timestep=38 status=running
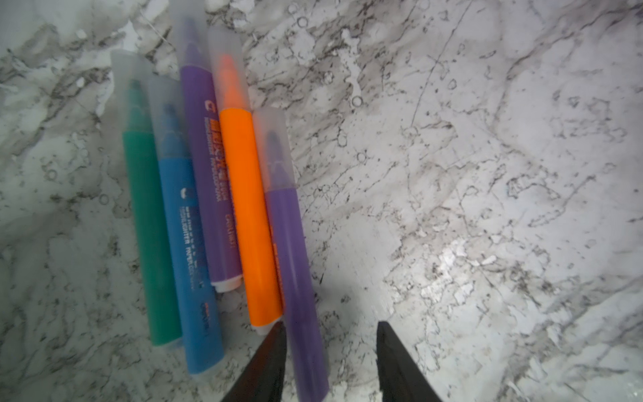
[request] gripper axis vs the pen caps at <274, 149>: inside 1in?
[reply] no
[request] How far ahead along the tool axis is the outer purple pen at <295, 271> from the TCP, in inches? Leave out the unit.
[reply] 0.7
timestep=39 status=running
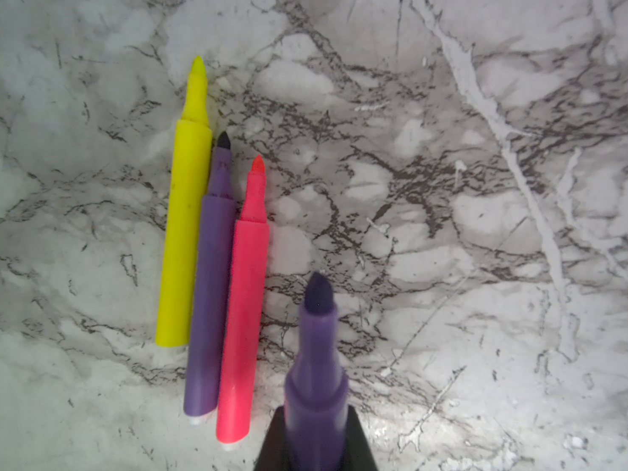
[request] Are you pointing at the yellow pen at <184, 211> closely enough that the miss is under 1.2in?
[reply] no
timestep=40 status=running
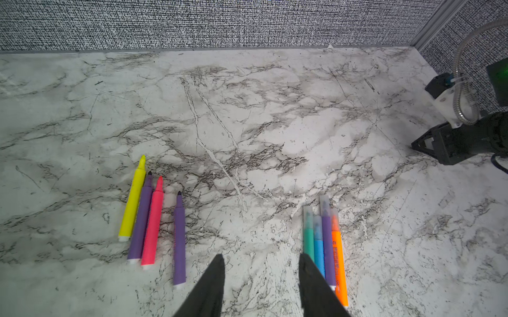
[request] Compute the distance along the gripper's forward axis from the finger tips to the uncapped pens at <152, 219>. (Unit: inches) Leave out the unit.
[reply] 5.0
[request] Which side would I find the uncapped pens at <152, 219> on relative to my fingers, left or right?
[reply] left
